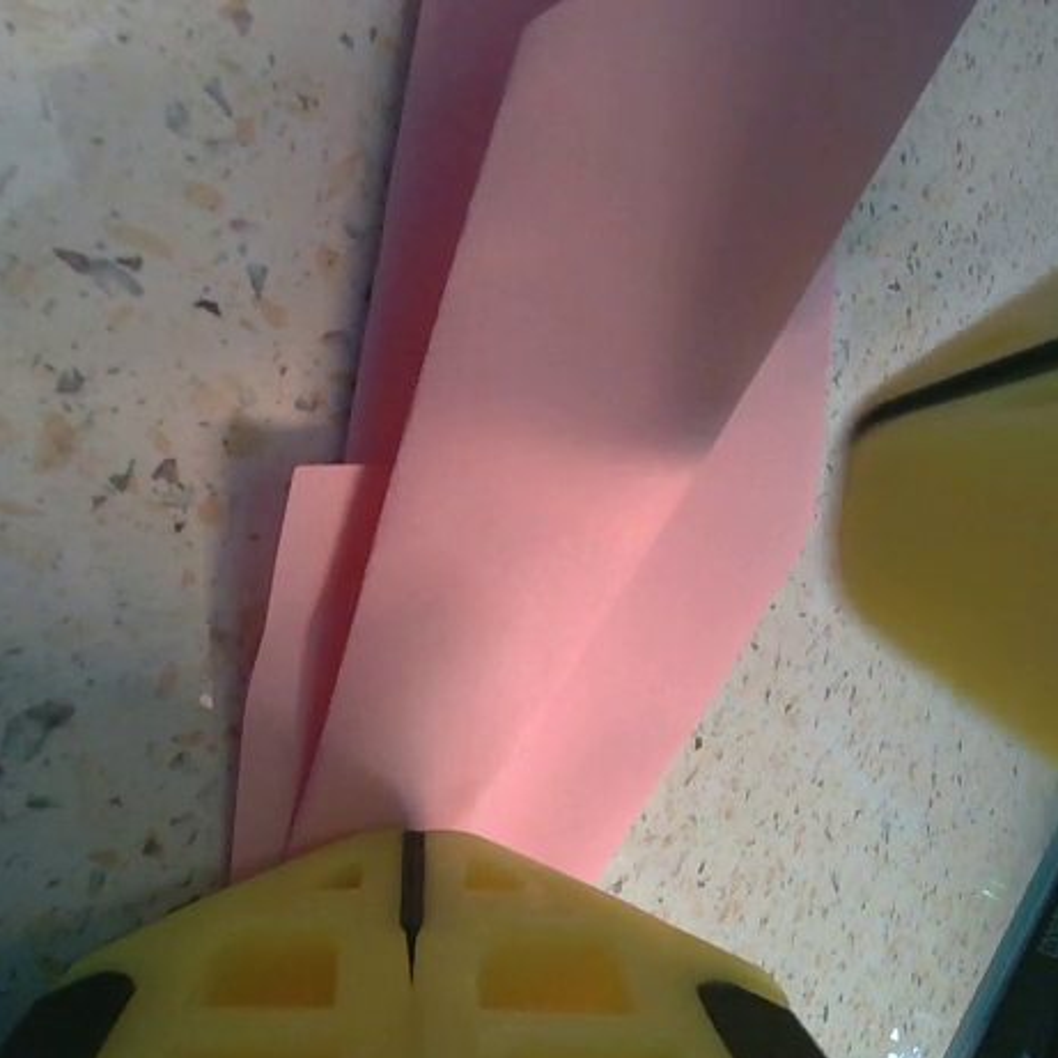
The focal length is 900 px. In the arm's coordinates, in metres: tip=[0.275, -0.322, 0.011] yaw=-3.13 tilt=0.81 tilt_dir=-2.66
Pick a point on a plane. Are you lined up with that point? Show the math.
Plane: pixel (586, 460)
Spot straight below the gripper: (390, 865)
Gap right in the picture ≈ 0.014 m
Gap up in the picture ≈ 0.043 m
Picture right, in the arm's axes = (cos(yaw), sin(yaw)) = (cos(-3.13), sin(-3.13)) = (-1.000, -0.012)
Picture up, in the arm's axes = (-sin(yaw), cos(yaw)) = (0.012, -1.000)
Move = gap right × picture right + gap up × picture up = 0.014 × (-1.000, -0.012) + 0.043 × (0.012, -1.000) = (-0.013, -0.043) m
New position = tip + move = (0.275, -0.322) + (-0.013, -0.043) = (0.262, -0.365) m
Length of the move = √((-0.013)² + (-0.043)²) = 0.045 m
Lined up (within 0.02 m)? 0.045 ≥ 0.02, so no
